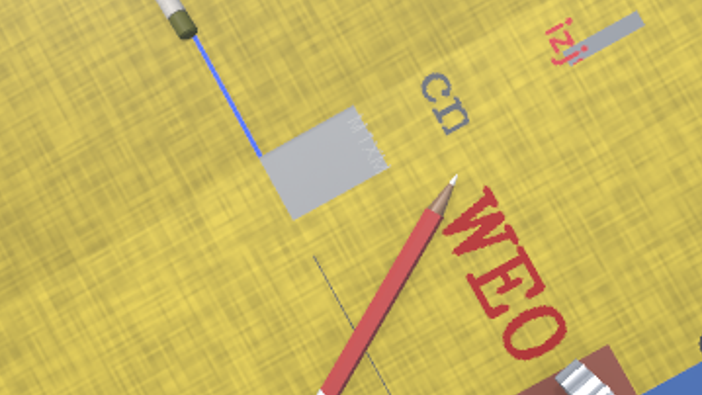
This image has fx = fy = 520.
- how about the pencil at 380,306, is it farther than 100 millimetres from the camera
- Yep
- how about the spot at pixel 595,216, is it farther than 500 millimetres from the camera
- Nope
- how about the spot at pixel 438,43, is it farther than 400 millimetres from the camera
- Nope
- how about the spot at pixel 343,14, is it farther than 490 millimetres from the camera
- Nope
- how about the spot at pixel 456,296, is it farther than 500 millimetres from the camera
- Nope
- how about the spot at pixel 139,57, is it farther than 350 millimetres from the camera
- Nope
